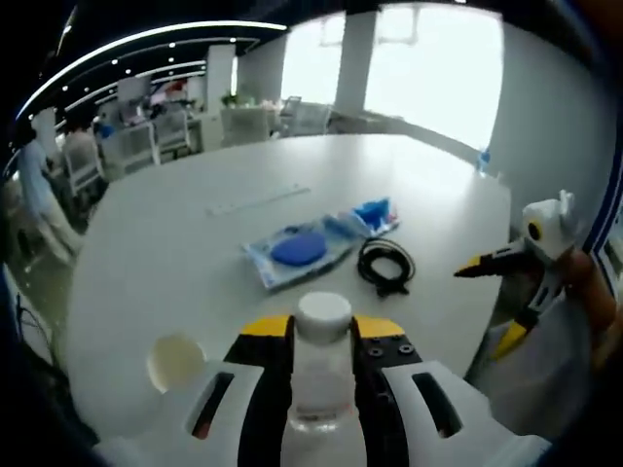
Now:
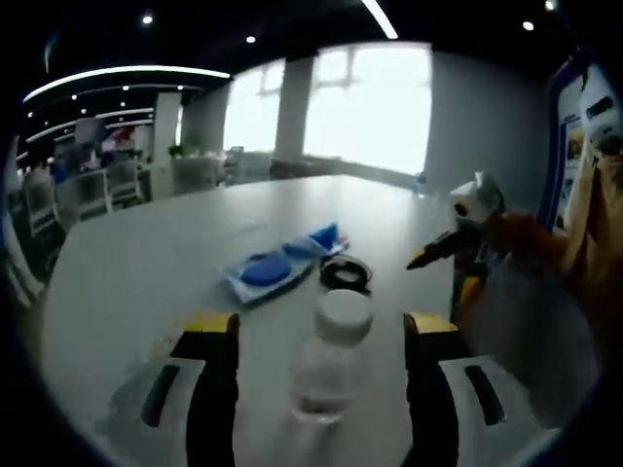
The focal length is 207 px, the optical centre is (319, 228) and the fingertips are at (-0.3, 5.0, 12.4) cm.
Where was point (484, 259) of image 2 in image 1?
[539, 306]
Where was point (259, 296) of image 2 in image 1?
[285, 281]
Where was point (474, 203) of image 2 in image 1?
[551, 230]
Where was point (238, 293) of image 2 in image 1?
[262, 276]
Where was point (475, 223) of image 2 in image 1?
[545, 255]
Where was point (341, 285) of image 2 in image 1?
[375, 279]
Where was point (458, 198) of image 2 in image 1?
[534, 218]
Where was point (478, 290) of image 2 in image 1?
[521, 339]
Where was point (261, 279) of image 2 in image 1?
[291, 260]
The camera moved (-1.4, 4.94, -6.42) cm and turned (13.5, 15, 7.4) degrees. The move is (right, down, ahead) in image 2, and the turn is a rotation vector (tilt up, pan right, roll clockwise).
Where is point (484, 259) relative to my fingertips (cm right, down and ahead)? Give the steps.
Match in image 1: (539, 306)
Lens distortion: too large to triangulate
Depth ≈ 20.8 cm
Right of the camera ≈ 21.9 cm
Down from the camera ≈ 4.1 cm
Offset = (right, down, depth) - fingertips = (21.9, 4.1, 20.8) - (-0.3, 5.0, 12.4) = (22.2, -0.9, 8.4) cm
Would the fingertips close on that exact spot? no
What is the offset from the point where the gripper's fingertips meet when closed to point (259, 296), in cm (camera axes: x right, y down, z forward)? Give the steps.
Match in image 1: (285, 281)
Lens distortion: small
Without the rotation = (285, 281) rotated by (-13.5, -15, -7.4) degrees = (231, 354)
Disparity in y = 354 - 296 = 58 px
Pixels from centre = 354 - 228 = 126 px
Depth = (focal length · move down - pixels from centre · move ahead) / disparity = (207 · 4.94 - 126 · (-6.42)) / 58 = (1022.58 - (-808.92)) / 58 = 1831.5 / 58 = 31.6 cm
Right of the camera ≈ -9.8 cm
Down from the camera ≈ 11.1 cm
Offset = (right, down, depth) - fingertips = (-9.8, 11.1, 31.6) - (-0.3, 5.0, 12.4) = (-9.5, 6.1, 19.2) cm
Would the fingertips close on that exact spot? no
